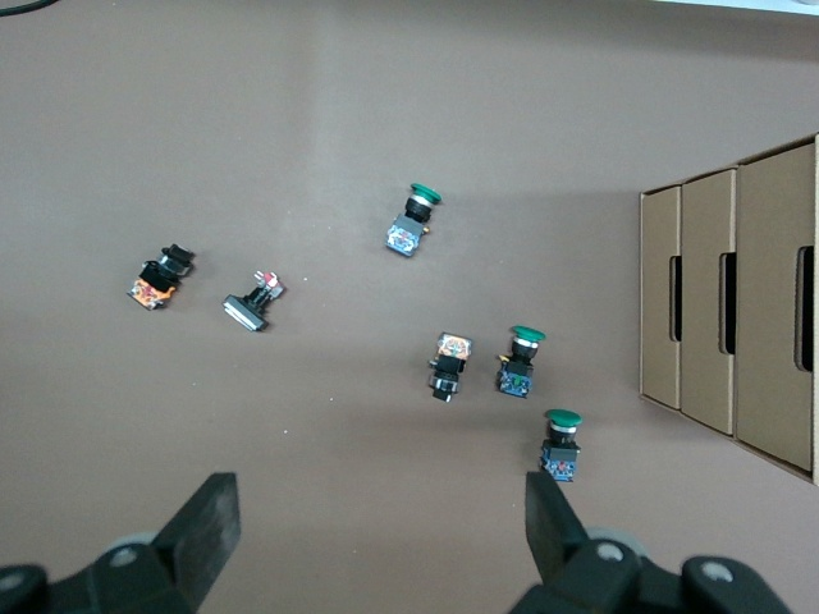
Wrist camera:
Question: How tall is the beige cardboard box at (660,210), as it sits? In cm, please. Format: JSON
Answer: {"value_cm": 7.2}

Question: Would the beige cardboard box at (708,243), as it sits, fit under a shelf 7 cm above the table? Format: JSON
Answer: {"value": false}

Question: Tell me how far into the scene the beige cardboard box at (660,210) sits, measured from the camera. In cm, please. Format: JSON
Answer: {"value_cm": 53.7}

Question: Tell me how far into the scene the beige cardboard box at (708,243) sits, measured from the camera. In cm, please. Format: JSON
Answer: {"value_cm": 45.4}

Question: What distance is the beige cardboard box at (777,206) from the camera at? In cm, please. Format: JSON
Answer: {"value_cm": 37.1}

